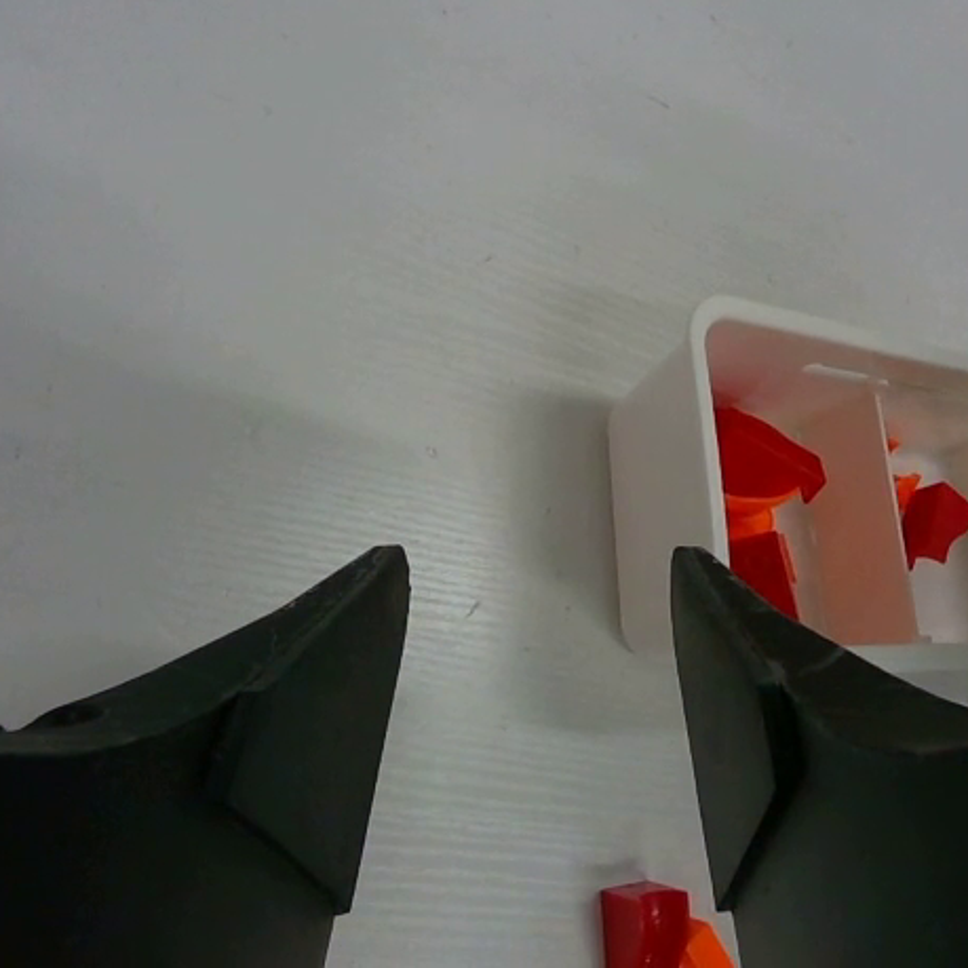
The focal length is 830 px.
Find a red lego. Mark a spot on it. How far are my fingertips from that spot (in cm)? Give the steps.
Where the fingertips would meet: pixel (550, 563), depth ≈ 14.9 cm
Red lego: pixel (646, 916), depth ≈ 20.9 cm
Ahead = object depth − fingertip depth = 20.9 − 14.9 = 6.0 cm
Right of the fingertips ≈ 2.2 cm
Down from the fingertips ≈ 9.7 cm
Distance = √(ahead² + right² + down²) = √(6.0² + 2.2² + 9.7²) = 11.6 cm
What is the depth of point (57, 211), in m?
0.202
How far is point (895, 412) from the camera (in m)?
0.289
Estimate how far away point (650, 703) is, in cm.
24.5
